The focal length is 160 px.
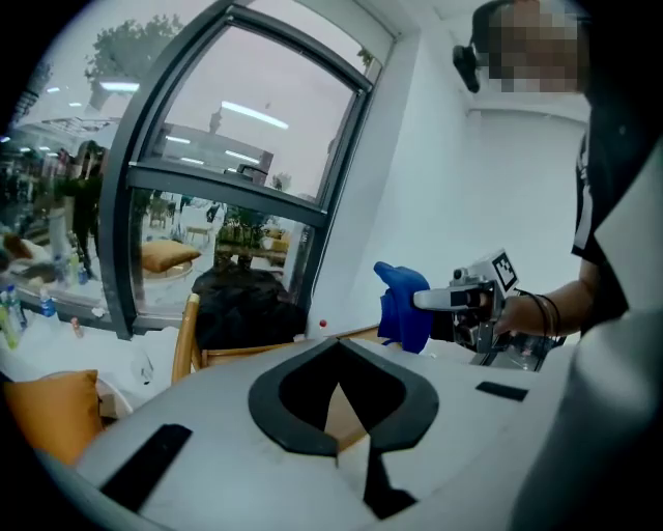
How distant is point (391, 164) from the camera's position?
1.677 ft

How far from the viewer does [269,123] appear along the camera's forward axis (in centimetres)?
48.4

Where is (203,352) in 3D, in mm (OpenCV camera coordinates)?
(-297, 204, 267)

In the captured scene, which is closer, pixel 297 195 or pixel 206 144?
pixel 206 144

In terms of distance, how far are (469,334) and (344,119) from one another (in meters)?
0.971

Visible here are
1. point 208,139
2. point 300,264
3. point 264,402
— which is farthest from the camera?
point 300,264

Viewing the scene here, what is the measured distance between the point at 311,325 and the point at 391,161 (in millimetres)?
844

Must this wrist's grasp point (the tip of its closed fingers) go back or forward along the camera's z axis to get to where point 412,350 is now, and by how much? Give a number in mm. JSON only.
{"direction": "forward", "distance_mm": 85}

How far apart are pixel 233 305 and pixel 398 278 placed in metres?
0.568

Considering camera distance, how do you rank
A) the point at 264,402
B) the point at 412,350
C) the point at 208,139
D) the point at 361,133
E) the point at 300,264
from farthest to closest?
the point at 300,264
the point at 361,133
the point at 208,139
the point at 412,350
the point at 264,402

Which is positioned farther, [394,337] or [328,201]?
[328,201]

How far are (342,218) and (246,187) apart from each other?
416 mm

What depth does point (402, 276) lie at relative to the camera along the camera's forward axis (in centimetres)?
21.5

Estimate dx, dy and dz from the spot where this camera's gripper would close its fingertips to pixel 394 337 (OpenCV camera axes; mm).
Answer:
(86, 62, 109)

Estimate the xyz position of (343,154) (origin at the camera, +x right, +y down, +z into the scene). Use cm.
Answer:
(4.8, -53.0, 66.5)

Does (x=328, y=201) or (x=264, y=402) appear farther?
(x=328, y=201)

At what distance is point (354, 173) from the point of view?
649 mm

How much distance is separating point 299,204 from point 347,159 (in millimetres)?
331

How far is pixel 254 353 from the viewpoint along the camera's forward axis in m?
0.336

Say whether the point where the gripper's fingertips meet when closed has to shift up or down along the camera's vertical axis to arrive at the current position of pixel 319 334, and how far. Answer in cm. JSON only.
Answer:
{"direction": "down", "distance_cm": 29.4}

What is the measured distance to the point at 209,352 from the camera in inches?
10.84

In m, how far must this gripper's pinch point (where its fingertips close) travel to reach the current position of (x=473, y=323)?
0.215

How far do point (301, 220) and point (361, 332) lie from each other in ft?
1.766

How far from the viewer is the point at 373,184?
0.568 metres

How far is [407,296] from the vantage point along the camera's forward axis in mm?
203

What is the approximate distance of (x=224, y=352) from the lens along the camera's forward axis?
0.970 feet

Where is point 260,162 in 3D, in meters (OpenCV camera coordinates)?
(-0.292, -0.405, 0.528)
